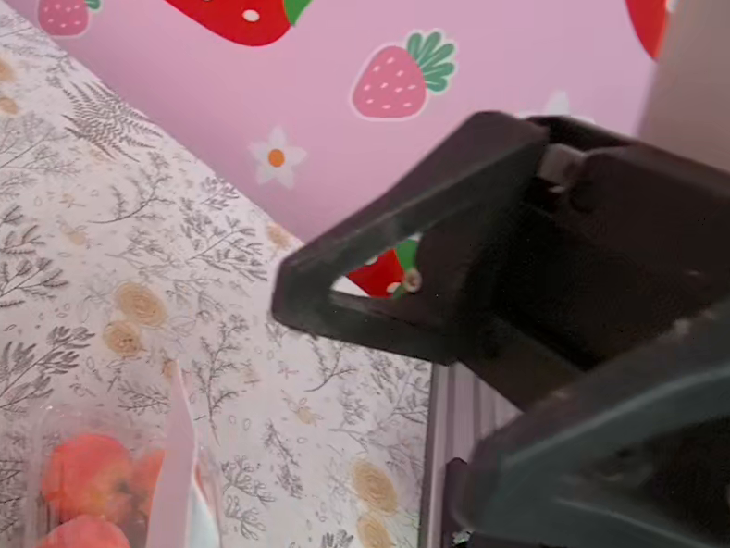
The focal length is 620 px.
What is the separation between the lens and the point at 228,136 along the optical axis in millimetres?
655

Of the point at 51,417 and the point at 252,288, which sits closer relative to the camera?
the point at 51,417

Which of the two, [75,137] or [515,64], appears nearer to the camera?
[75,137]

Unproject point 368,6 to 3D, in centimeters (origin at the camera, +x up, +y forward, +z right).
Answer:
(22.5, 59.6, -0.4)

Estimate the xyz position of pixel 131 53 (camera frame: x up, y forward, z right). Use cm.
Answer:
(22.4, 63.9, -25.1)

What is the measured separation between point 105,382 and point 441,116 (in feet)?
1.333

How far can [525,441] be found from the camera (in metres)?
0.098

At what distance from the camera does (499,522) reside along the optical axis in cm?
10.2

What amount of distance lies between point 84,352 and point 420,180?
27.3 cm

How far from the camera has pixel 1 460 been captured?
25.7 cm

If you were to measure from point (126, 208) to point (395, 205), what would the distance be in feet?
1.273

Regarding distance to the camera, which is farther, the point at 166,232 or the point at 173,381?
the point at 166,232

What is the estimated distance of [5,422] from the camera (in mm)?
272

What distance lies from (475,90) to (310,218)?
19.1 centimetres

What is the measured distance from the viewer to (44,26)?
2.106 ft

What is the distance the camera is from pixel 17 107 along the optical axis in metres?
0.465

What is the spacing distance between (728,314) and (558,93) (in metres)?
0.524

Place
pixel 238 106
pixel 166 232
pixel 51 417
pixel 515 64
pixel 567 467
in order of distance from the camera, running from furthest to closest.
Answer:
1. pixel 238 106
2. pixel 515 64
3. pixel 166 232
4. pixel 51 417
5. pixel 567 467

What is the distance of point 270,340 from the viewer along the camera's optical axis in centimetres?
47.4

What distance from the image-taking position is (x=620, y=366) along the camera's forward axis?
10.4cm

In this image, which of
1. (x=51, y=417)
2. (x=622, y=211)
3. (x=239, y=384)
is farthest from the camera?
(x=239, y=384)

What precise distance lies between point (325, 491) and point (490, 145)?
0.300 meters

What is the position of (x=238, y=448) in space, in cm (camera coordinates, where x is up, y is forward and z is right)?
(-10.2, 37.4, -7.9)
